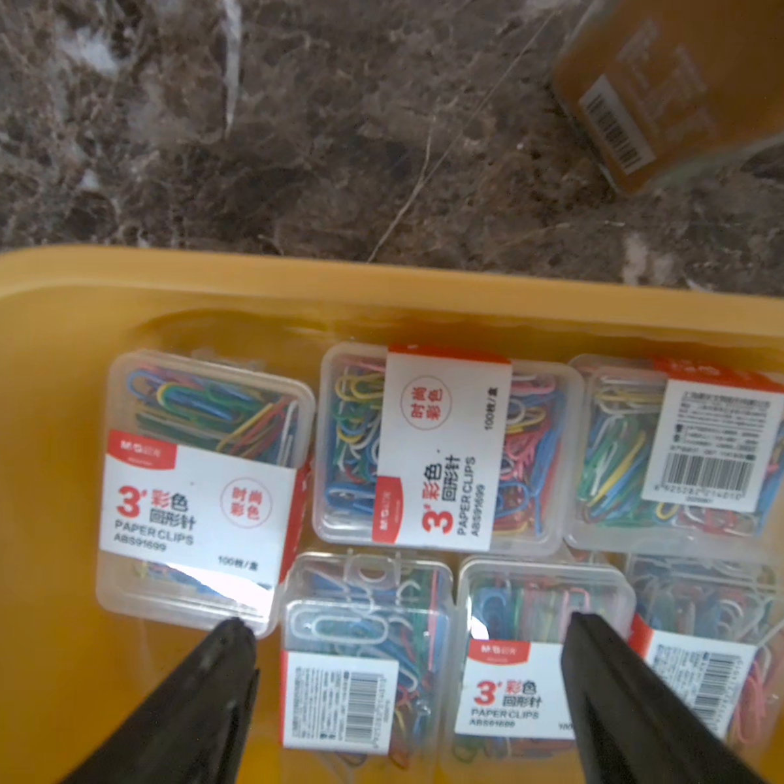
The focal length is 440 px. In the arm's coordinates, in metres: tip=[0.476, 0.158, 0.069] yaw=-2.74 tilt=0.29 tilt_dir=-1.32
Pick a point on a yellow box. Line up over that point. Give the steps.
Yellow box: pixel (394, 279)
Spot straight below the gripper: (408, 560)
Gap right in the image ≈ -0.004 m
Gap up in the image ≈ 0.071 m
Image right, in the arm's axes = (cos(yaw), sin(yaw)) = (cos(-2.74), sin(-2.74)) = (-0.920, -0.391)
Image up, in the arm's axes = (-sin(yaw), cos(yaw)) = (0.391, -0.920)
Move = gap right * image right + gap up * image up = -0.004 * (-0.920, -0.391) + 0.071 * (0.391, -0.920) = (0.031, -0.064) m
New position = tip + move = (0.476, 0.158) + (0.031, -0.064) = (0.507, 0.094) m
Length of the move = sqrt(0.031^2 + (-0.064)^2) = 0.071 m
Lined up already (within 0.02 m)? 0.071 >= 0.02, so no
